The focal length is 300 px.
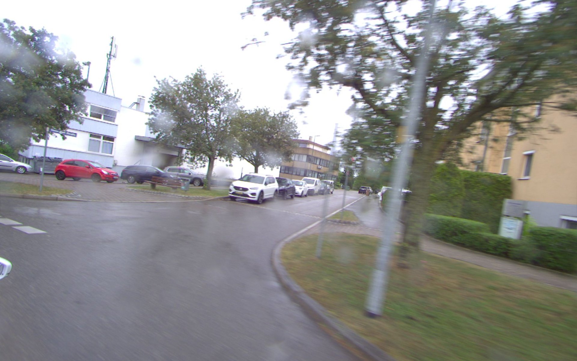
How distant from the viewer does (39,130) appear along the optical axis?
1156 centimetres

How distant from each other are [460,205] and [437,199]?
4.09ft

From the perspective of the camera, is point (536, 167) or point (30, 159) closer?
point (536, 167)

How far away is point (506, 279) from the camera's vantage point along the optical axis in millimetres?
4914

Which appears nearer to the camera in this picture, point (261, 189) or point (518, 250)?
point (518, 250)

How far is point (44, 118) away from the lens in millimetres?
11773

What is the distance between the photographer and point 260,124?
2280 centimetres

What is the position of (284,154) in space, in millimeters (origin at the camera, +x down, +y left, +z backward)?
(-2849, 476, -26080)

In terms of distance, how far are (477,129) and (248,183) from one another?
12.6 m

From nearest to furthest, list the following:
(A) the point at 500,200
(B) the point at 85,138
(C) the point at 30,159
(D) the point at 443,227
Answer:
1. (D) the point at 443,227
2. (A) the point at 500,200
3. (C) the point at 30,159
4. (B) the point at 85,138

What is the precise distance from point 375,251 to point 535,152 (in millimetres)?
12156

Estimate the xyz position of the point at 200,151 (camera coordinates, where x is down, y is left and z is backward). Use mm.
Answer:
(-2301, 5665, -18903)

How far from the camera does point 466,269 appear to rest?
5.31 m

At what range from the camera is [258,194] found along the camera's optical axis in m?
16.5

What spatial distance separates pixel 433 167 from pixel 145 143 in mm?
35428

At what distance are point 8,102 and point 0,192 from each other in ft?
11.3

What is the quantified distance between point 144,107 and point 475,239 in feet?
125

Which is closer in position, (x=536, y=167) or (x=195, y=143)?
(x=536, y=167)

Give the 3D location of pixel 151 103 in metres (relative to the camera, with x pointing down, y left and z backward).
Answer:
(-4.94, 8.38, -17.90)

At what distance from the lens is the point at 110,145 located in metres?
31.9

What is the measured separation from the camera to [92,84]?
14103 millimetres

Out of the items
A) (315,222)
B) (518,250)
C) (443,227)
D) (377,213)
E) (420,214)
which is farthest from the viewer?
(377,213)

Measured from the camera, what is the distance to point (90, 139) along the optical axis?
1193 inches
